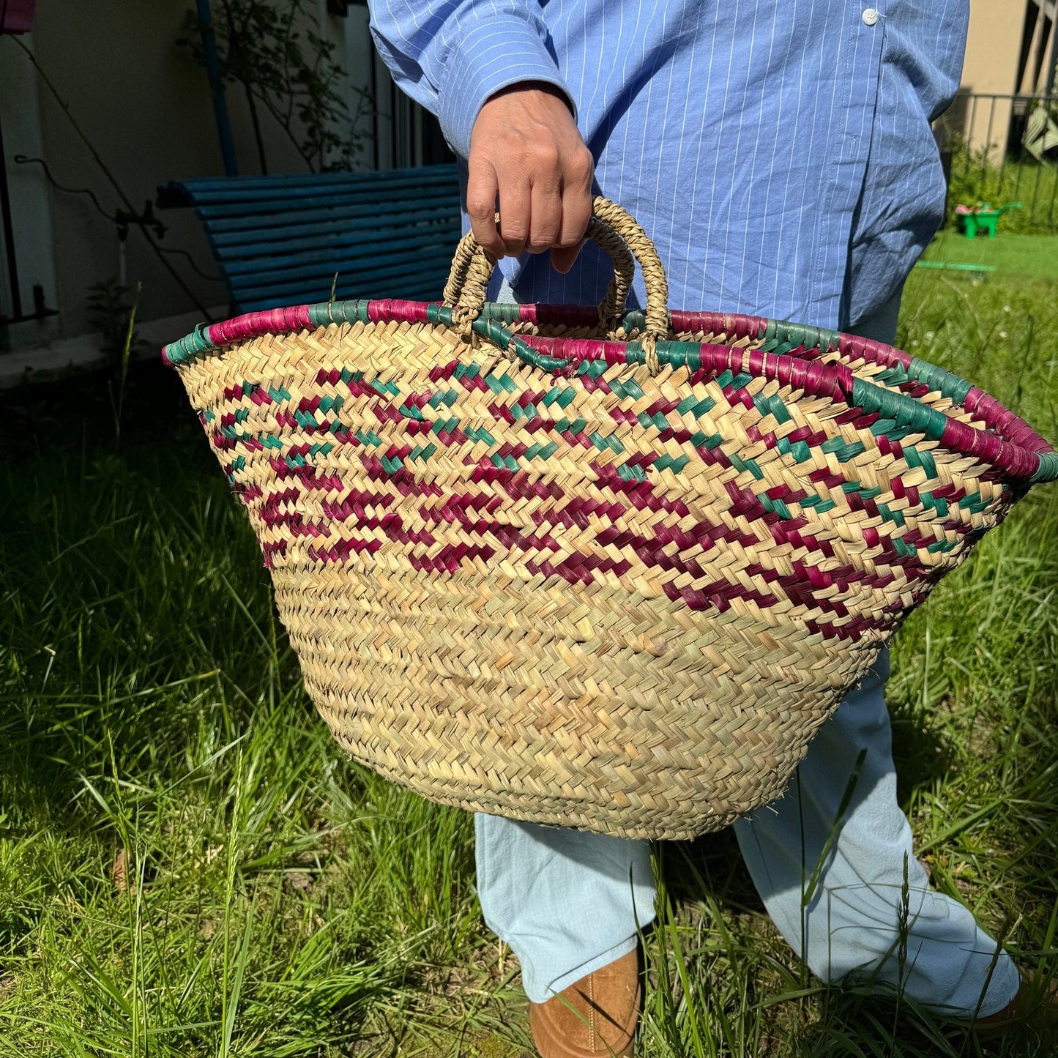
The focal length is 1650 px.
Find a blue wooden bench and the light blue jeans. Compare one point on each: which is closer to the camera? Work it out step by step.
Blue wooden bench: pixel (327, 234), depth ≈ 282.3 cm
Light blue jeans: pixel (782, 853), depth ≈ 156.6 cm
Comparison: 156.6 < 282.3
Closer to the camera: light blue jeans
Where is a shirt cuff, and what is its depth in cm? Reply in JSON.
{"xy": [491, 73], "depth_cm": 116.1}
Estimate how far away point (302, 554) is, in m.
1.239
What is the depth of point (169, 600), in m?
1.915
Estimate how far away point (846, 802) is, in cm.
146.1
